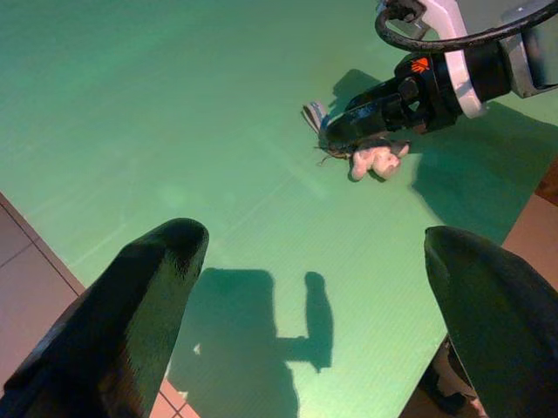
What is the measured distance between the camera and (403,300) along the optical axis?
253mm

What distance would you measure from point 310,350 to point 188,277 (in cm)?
16.6

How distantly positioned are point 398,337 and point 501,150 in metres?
0.207

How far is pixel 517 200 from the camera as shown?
299mm

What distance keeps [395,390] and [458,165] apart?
20.0 cm

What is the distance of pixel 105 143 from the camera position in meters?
0.307

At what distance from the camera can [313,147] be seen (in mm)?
318

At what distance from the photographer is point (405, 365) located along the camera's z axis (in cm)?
23.1

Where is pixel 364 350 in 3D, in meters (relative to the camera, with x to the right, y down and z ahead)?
(0.055, 0.092, 0.235)

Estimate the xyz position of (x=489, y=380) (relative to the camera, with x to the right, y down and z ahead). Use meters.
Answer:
(0.043, 0.035, 0.073)

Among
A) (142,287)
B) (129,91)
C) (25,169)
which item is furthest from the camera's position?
(129,91)

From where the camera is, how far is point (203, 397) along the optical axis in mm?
218

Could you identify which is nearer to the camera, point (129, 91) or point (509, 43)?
point (509, 43)

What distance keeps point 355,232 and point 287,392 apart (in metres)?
0.124

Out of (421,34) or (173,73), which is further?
(173,73)

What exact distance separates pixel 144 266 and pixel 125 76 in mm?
342

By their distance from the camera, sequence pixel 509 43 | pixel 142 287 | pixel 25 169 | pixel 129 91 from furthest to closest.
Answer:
1. pixel 129 91
2. pixel 25 169
3. pixel 509 43
4. pixel 142 287

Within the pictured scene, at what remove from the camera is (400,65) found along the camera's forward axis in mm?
250

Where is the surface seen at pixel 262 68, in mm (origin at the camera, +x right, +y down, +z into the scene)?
(-20, -151, 368)

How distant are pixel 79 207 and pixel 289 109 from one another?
20.1 centimetres

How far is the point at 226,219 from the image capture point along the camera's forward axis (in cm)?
27.8

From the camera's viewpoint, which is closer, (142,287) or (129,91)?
(142,287)

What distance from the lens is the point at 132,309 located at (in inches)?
2.46
